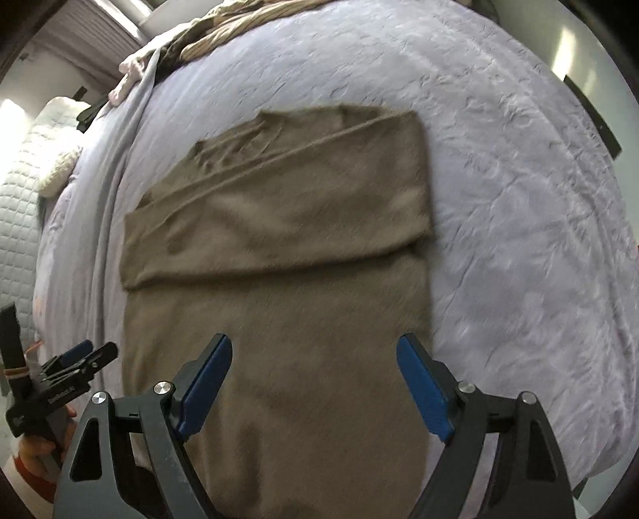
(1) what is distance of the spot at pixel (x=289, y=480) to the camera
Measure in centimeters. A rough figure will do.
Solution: Looks like 17 cm.
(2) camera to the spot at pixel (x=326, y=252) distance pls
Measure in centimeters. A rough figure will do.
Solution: 22 cm, roughly.
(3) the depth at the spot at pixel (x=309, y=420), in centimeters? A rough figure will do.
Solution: Looks like 18 cm.
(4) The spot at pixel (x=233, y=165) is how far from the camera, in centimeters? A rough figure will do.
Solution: 27 cm.
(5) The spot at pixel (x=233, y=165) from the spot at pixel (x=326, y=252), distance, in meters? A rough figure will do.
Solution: About 0.17 m apart.
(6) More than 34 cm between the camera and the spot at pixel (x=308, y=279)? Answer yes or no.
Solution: No.
